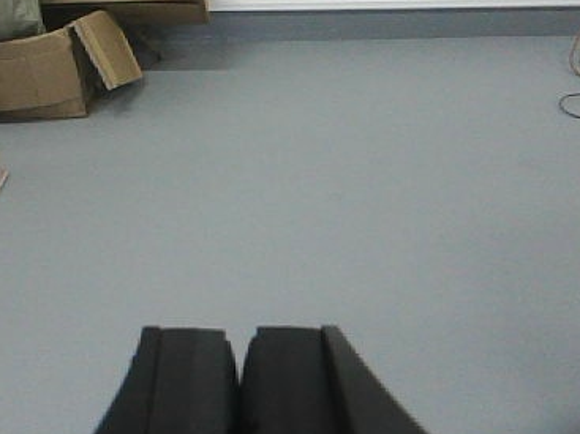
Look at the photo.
* **measured depth of pixel (566,24):** 261 centimetres
* **measured depth of pixel (184,92):** 228 centimetres
* **measured depth of pixel (130,57):** 225 centimetres
* **measured depth of pixel (165,338):** 13 centimetres
* **measured depth of pixel (436,101):** 224 centimetres
* **measured depth of pixel (440,32):** 261 centimetres
* **depth at pixel (463,8):** 256 centimetres
